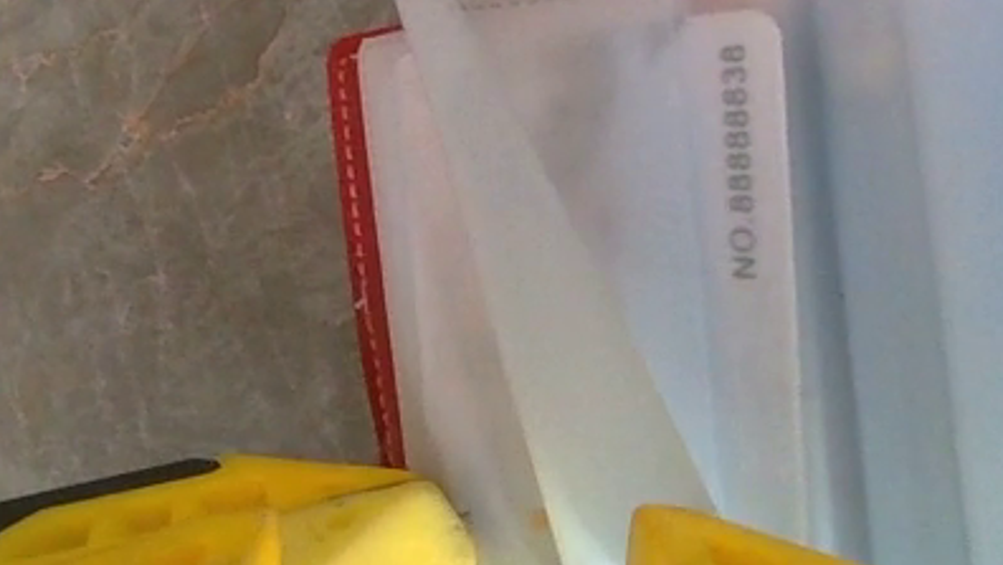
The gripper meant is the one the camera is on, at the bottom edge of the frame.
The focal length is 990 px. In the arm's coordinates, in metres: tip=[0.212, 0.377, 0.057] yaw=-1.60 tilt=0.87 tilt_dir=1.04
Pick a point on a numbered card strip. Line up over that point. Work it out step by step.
Numbered card strip: at (740, 178)
Where the gripper would land: (615, 484)
Gap right in the image ≈ 0.012 m
Gap up in the image ≈ 0.034 m
Image right, in the arm's axes = (cos(yaw), sin(yaw)) = (cos(-1.60), sin(-1.60)) = (-0.029, -1.000)
Image up, in the arm's axes = (-sin(yaw), cos(yaw)) = (1.000, -0.029)
Move = gap right × image right + gap up × image up = 0.012 × (-0.029, -1.000) + 0.034 × (1.000, -0.029) = (0.034, -0.013) m
Goal = tip + move = (0.212, 0.377) + (0.034, -0.013) = (0.246, 0.364) m
Distance to move = √(0.034² + (-0.013)²) = 0.036 m
Already lined up (within 0.02 m)? 0.036 ≥ 0.02, so no
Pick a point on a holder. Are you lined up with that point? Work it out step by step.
Holder: at (350, 226)
Where the gripper would land: (615, 484)
Gap right in the image ≈ -0.056 m
Gap up in the image ≈ 0.023 m
Image right, in the arm's axes = (cos(yaw), sin(yaw)) = (cos(-1.60), sin(-1.60)) = (-0.029, -1.000)
Image up, in the arm's axes = (-sin(yaw), cos(yaw)) = (1.000, -0.029)
Move = gap right × image right + gap up × image up = -0.056 × (-0.029, -1.000) + 0.023 × (1.000, -0.029) = (0.025, 0.055) m
Goal = tip + move = (0.212, 0.377) + (0.025, 0.055) = (0.237, 0.432) m
Distance to move = √(0.025² + 0.055²) = 0.060 m
Lined up (within 0.02 m)? 0.060 ≥ 0.02, so no
